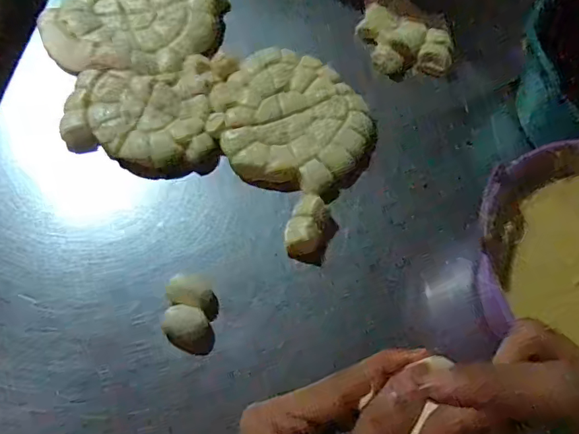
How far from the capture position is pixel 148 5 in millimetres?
706

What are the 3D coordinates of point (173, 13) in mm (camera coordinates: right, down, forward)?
(-168, -296, 700)

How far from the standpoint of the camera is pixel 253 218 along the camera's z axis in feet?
1.946

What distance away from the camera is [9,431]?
1.421ft

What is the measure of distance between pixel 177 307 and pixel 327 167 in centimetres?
24.5

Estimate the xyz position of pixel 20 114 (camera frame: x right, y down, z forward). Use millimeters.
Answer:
(-353, -135, 632)

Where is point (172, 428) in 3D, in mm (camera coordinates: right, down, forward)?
(-117, 211, 480)

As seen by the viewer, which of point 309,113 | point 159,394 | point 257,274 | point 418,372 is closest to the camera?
point 418,372

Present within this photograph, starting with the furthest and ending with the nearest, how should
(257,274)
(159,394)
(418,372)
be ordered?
(257,274) → (159,394) → (418,372)

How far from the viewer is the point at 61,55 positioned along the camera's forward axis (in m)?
0.672

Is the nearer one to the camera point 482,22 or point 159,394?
point 159,394

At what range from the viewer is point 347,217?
58.7 centimetres

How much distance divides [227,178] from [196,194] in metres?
0.045

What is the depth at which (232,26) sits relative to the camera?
0.768 meters

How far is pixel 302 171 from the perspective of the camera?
1.966ft

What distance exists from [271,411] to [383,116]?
612 millimetres

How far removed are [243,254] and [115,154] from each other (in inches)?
8.14

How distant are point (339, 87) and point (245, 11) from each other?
0.230m

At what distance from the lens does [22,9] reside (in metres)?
0.692

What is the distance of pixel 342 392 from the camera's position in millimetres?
222

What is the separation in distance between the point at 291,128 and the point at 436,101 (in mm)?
243

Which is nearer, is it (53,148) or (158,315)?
(158,315)
